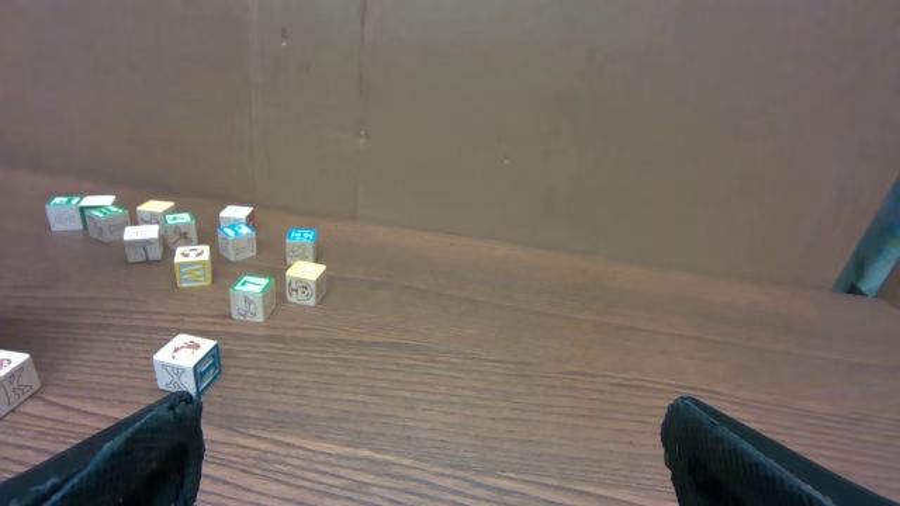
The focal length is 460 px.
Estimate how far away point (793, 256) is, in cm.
61.1
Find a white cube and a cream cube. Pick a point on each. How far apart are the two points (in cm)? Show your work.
White cube: pixel (142, 234), depth ≈ 47.0 cm
Cream cube: pixel (304, 280), depth ≈ 43.3 cm
Offset across the image ≈ 18.6 cm
Depth offset = 47.0 - 43.3 = 3.7 cm
Distance = sqrt(offset across the image^2 + depth offset^2) = sqrt(18.6^2 + 3.7^2) = 19.0 cm
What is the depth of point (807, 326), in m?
0.529
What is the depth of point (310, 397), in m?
0.339
